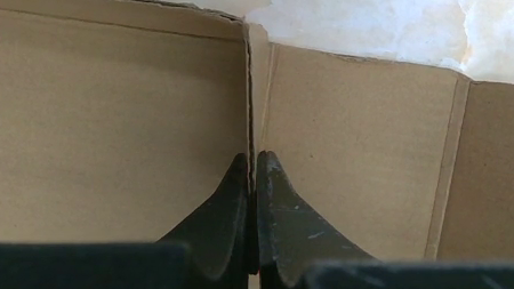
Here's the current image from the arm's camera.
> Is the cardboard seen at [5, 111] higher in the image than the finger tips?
yes
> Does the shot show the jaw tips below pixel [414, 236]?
no
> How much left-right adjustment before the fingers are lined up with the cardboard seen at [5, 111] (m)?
left: 0.091
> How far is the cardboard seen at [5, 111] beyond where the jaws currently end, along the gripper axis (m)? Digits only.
0.029
